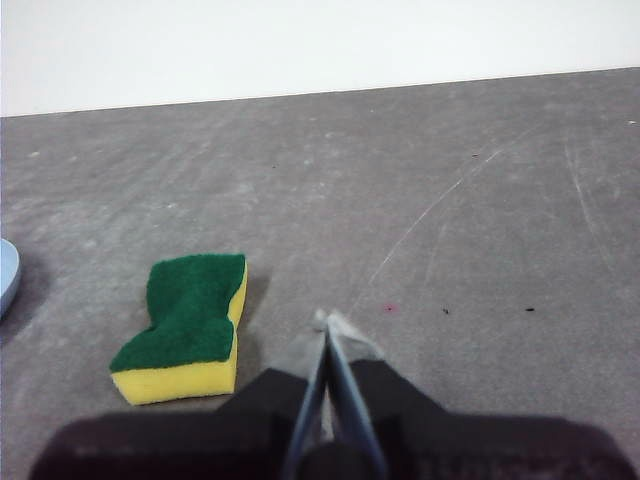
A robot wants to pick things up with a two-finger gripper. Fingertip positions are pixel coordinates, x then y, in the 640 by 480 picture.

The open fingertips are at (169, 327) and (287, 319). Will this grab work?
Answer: No

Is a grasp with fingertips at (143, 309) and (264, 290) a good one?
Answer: Yes

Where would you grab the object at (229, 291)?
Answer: [[143, 326], [249, 316]]

